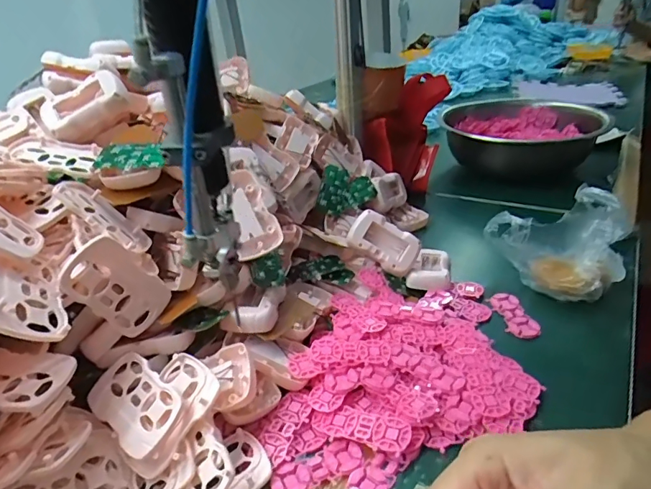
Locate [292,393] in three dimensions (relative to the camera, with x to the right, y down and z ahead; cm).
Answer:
(-3.1, 13.9, 42.4)

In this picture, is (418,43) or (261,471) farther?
(418,43)

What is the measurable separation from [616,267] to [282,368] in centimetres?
40.6

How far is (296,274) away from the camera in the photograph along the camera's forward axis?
0.546 metres

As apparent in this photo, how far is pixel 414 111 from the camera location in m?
0.851

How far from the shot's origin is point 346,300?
20.28 inches

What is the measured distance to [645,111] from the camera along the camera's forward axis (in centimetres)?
185.4

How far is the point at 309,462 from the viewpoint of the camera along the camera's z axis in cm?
37.1

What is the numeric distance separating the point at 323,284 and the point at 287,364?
0.128m

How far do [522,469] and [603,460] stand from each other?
0.029m

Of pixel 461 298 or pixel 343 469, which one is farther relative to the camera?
pixel 461 298

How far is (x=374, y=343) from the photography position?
456 mm

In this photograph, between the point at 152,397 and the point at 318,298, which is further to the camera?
the point at 318,298

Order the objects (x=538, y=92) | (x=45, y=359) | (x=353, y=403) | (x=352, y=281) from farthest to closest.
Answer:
(x=538, y=92)
(x=352, y=281)
(x=353, y=403)
(x=45, y=359)

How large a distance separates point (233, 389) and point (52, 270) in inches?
6.90

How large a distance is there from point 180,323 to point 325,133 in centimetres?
35.7

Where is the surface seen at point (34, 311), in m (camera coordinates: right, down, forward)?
(-0.206, 0.047, 0.322)

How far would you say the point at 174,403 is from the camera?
1.170 feet

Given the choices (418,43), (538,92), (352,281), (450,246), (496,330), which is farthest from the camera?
(418,43)

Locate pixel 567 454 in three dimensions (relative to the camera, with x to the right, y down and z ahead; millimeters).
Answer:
(93, 81, 175)

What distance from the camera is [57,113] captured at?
1.492 feet

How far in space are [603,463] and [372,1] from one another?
0.658m

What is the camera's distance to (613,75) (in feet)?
6.258
